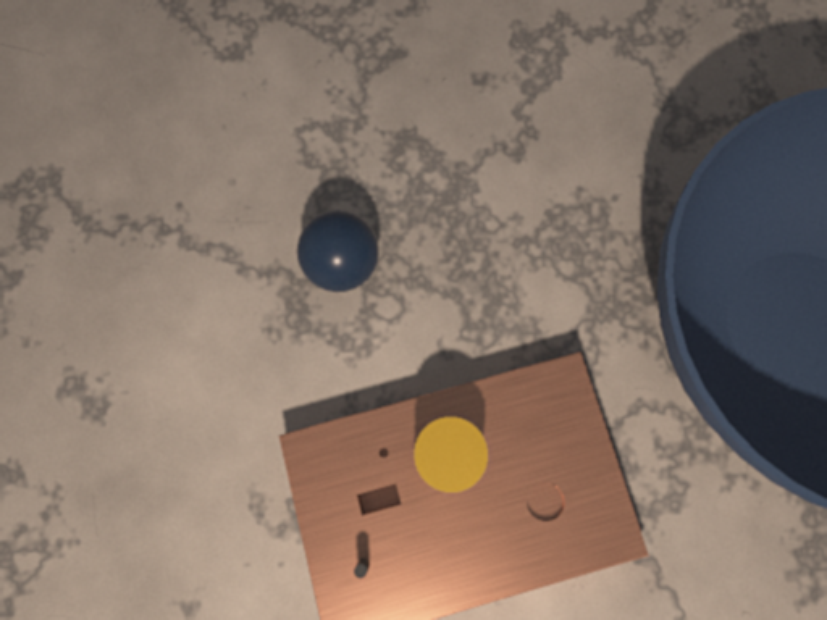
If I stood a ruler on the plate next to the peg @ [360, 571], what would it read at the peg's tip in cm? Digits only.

1.8

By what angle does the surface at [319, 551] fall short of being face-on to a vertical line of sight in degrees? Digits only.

0

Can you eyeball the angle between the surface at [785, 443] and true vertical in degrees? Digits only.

49

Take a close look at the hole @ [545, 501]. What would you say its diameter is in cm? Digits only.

1.7

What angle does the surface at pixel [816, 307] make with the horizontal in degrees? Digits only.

0

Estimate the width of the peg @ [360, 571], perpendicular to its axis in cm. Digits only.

0.6

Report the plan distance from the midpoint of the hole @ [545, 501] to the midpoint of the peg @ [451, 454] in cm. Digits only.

4.8

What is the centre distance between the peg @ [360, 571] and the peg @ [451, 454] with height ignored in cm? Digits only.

6.1

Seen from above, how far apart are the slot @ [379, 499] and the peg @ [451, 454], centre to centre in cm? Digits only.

3.7

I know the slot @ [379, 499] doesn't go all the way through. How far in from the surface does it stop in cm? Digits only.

1.4

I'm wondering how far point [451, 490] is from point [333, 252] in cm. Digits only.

11.6

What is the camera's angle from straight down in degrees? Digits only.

12

